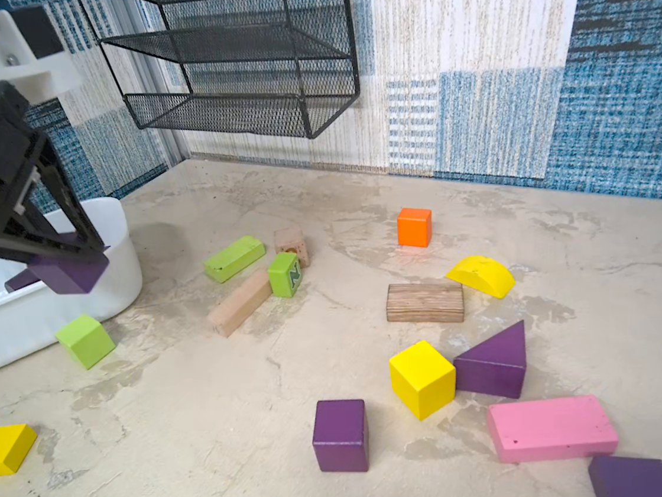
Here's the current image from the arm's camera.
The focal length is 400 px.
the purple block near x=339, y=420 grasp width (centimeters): 3.1
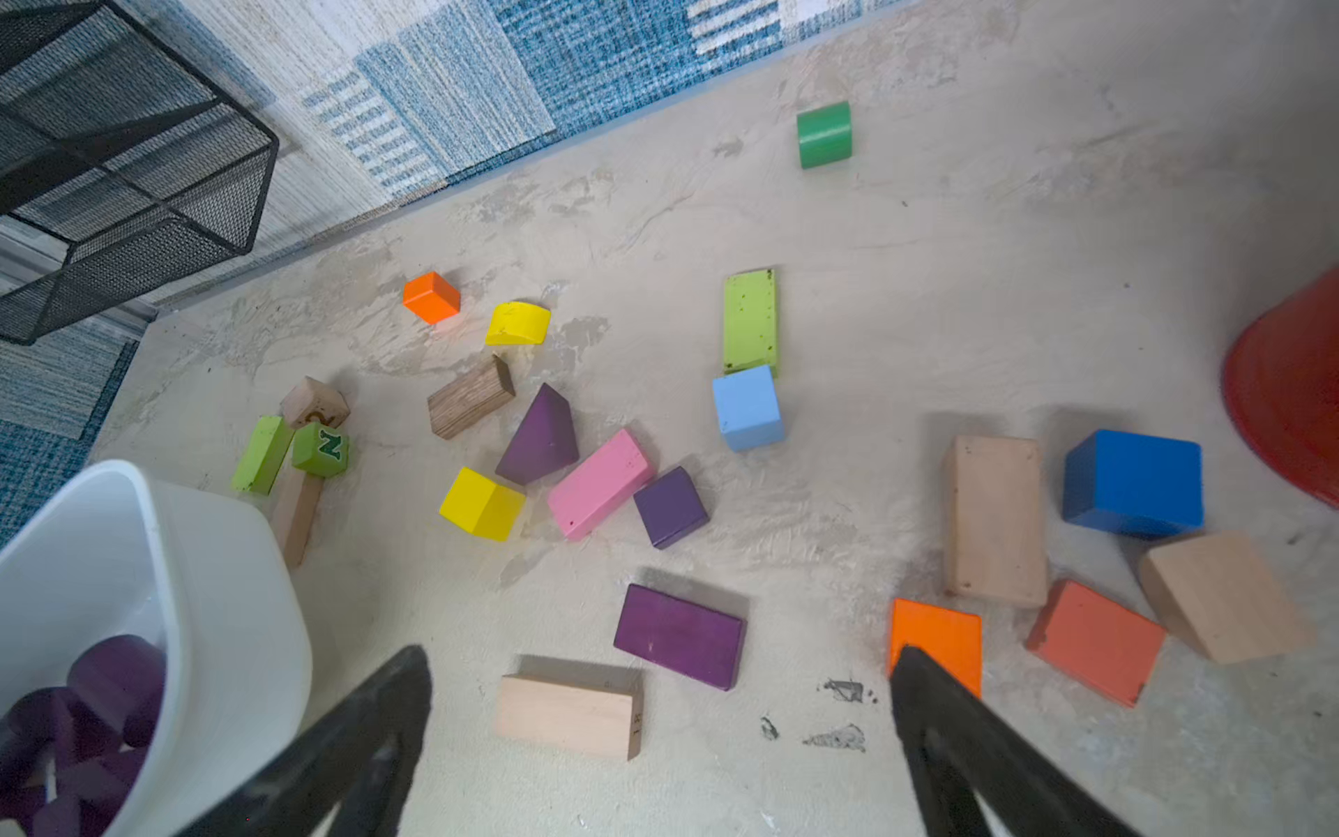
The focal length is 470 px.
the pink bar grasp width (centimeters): 3.2
